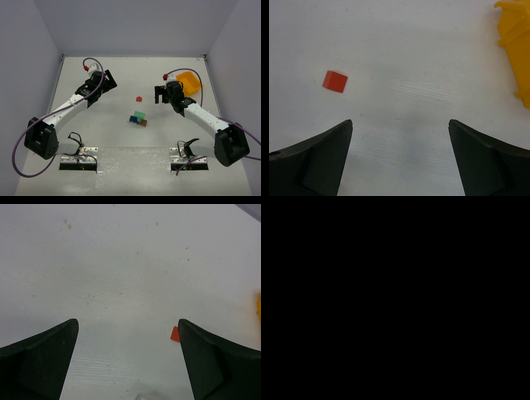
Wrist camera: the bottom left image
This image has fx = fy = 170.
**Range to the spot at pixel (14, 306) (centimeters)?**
25.6 centimeters

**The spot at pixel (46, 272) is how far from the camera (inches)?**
10.8 inches

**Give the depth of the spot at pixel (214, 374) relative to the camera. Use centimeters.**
8.0 centimeters

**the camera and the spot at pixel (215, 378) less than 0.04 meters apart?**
no

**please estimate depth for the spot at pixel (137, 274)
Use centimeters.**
33.3 centimeters

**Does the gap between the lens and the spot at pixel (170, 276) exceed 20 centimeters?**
yes

